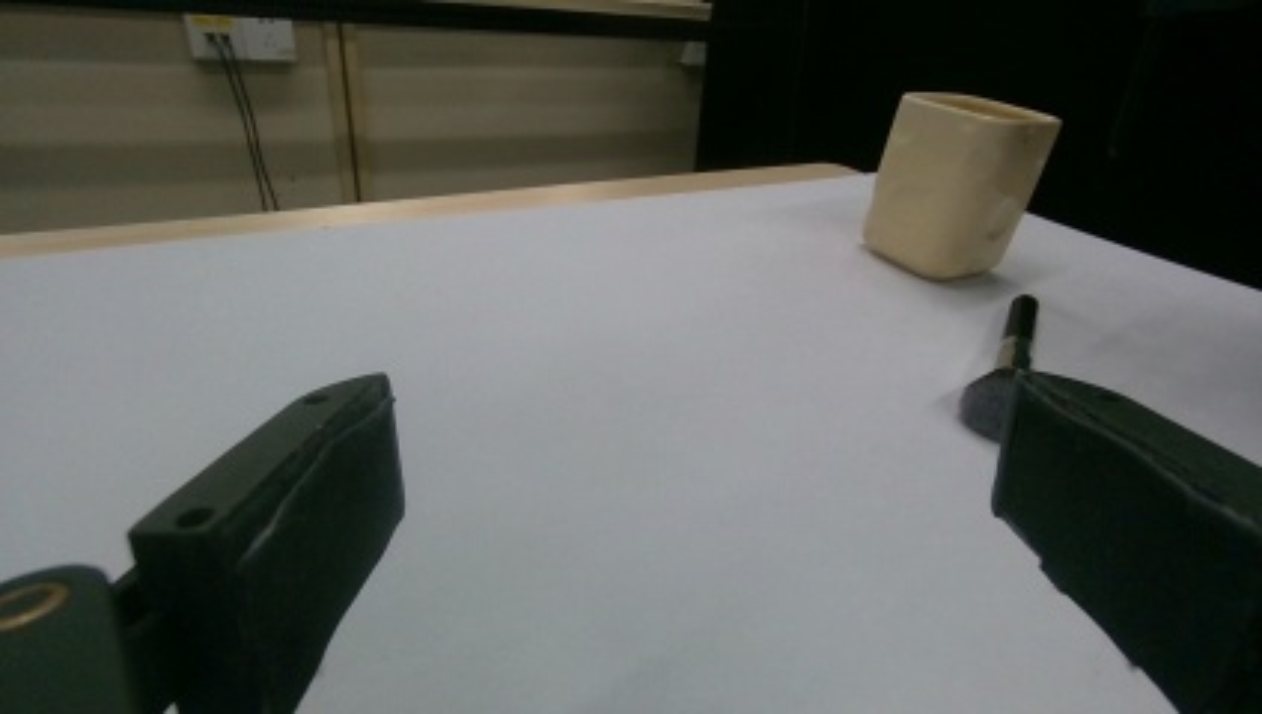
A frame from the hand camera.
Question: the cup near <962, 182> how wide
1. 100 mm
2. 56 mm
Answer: 1. 100 mm

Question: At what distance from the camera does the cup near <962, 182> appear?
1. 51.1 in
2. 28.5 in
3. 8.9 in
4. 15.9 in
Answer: 4. 15.9 in

